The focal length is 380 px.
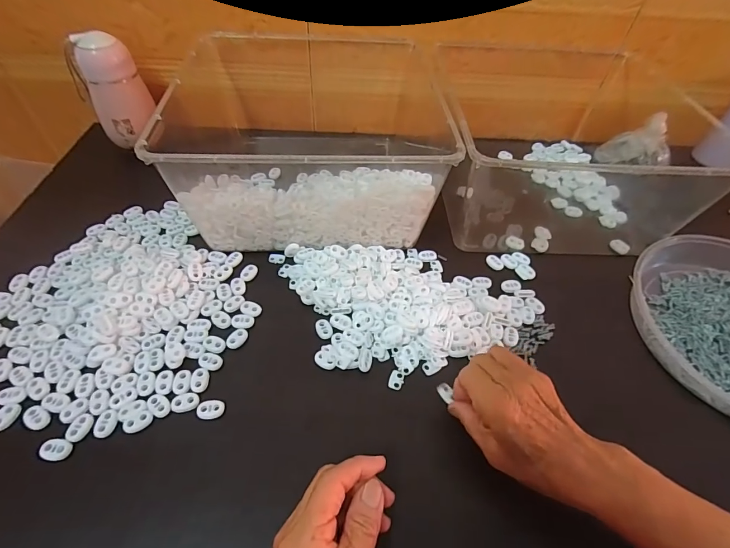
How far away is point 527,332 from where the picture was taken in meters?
0.397

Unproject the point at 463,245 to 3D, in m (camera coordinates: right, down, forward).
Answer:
(0.123, -0.036, 0.472)

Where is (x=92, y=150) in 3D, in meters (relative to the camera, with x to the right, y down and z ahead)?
(-0.439, -0.199, 0.605)

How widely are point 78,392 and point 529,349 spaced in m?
0.424

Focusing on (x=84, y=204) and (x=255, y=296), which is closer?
(x=255, y=296)

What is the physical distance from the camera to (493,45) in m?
0.547

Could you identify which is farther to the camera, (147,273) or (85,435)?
(147,273)

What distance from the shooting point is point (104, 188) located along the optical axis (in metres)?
0.631

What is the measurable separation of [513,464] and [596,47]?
0.600 meters

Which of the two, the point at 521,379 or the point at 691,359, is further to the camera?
the point at 691,359

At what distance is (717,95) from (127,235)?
921 mm

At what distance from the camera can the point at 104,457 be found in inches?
12.04

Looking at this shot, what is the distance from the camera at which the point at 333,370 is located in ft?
1.173

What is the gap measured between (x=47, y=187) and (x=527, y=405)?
2.172ft

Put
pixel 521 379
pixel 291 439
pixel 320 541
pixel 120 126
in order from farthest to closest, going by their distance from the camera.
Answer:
pixel 120 126 > pixel 291 439 > pixel 521 379 > pixel 320 541

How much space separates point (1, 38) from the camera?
1.690 ft

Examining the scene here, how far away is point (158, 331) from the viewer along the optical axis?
373mm

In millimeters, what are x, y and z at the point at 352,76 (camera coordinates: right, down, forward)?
(-18, -303, 578)

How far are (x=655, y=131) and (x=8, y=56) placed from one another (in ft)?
3.122

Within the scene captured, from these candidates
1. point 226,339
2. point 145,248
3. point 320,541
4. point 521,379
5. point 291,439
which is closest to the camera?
point 320,541

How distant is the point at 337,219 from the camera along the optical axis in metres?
0.414

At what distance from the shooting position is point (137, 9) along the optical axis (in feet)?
1.666

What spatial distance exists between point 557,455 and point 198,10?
0.649 metres
